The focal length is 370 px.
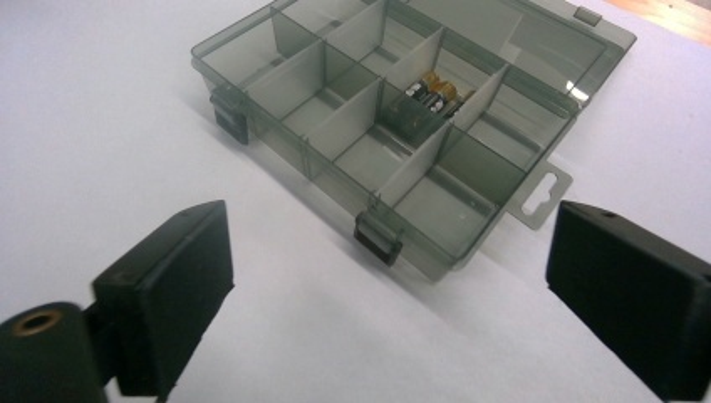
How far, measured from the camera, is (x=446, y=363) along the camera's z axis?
6.96 inches

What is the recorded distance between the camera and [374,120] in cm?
23.8

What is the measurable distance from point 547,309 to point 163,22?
1.107 ft

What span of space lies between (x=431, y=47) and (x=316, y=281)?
16.6 cm

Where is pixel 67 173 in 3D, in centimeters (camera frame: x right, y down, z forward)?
(-17.4, -1.7, 21.9)

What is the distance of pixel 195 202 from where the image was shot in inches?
8.42

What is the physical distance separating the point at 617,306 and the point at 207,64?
219 mm

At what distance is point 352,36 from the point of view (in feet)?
0.806

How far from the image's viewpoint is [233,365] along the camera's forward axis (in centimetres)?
17.3

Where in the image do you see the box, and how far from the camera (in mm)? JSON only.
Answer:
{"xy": [336, 126], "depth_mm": 205}

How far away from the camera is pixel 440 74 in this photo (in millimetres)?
268

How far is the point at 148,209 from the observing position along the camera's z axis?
210 mm

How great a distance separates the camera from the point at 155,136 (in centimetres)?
23.5

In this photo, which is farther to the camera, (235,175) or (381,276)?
(235,175)

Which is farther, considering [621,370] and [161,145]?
[161,145]

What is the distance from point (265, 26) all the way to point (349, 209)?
0.466 ft

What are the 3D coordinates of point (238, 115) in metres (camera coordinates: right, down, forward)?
(-0.067, -0.051, 0.211)

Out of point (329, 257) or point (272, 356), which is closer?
point (272, 356)
